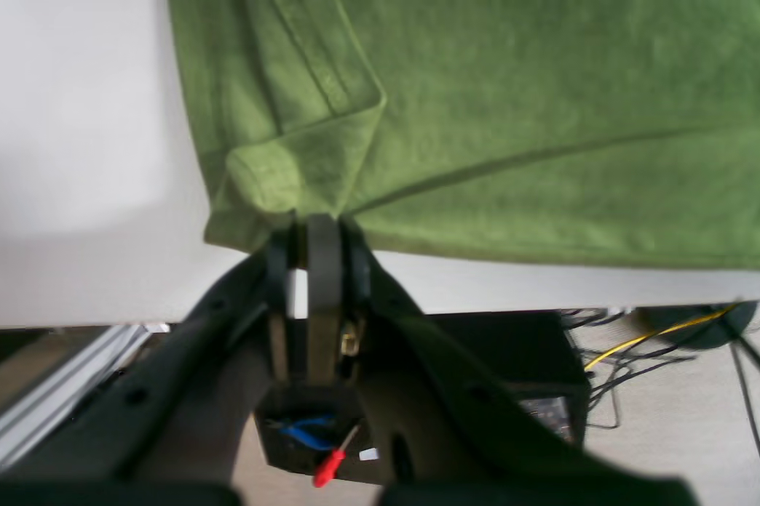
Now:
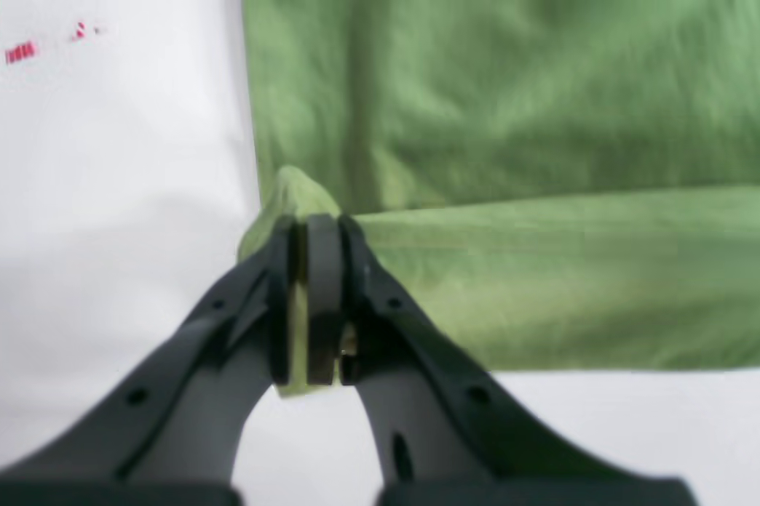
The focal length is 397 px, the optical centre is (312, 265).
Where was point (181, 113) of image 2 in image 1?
out of view
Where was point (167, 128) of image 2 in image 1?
out of view
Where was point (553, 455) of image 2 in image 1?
on the gripper
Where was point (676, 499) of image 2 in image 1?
on the gripper
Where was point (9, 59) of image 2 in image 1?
out of view
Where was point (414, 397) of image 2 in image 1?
on the gripper
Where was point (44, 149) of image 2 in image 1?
out of view
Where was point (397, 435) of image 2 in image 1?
on the gripper
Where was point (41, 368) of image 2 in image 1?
out of view
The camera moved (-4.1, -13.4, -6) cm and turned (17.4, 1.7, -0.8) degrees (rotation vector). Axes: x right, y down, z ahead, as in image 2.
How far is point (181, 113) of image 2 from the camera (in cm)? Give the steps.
Match in image 1: out of view, so can't triangulate
Depth ≈ 24.4 cm
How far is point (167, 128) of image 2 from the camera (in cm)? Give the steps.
Match in image 1: out of view, so can't triangulate
Depth ≈ 24.8 cm
